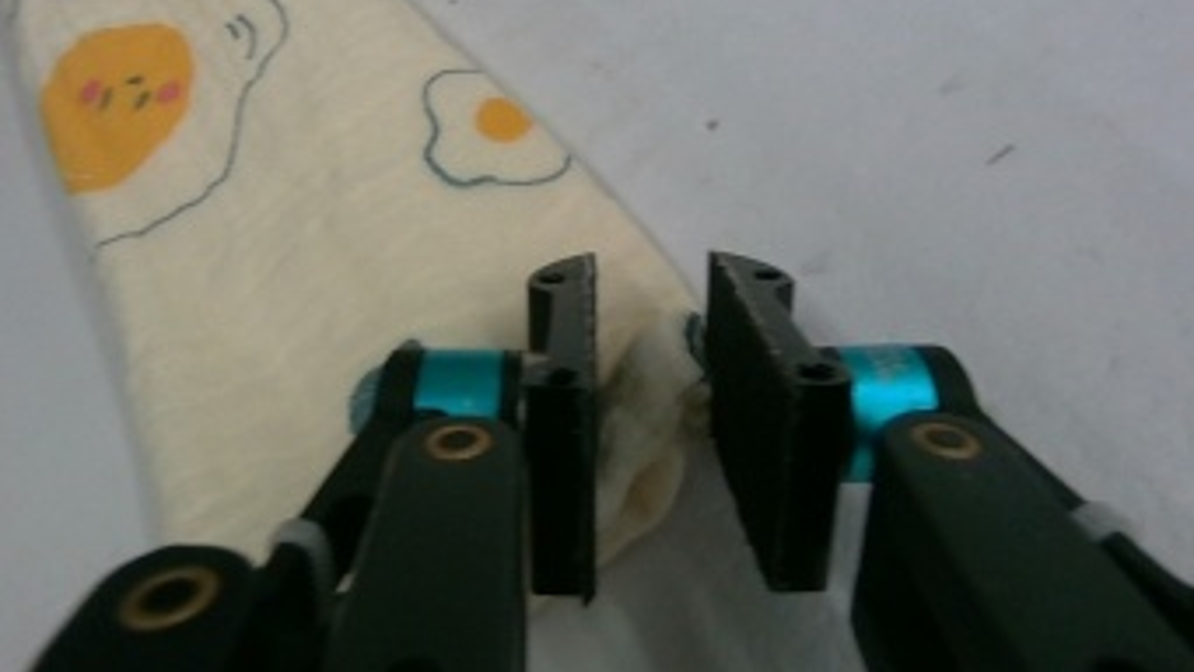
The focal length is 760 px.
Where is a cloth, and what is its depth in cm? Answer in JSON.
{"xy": [330, 197], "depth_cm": 12.5}
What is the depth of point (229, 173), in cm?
13.7
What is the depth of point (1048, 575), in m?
0.052
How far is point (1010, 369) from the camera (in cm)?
9.8
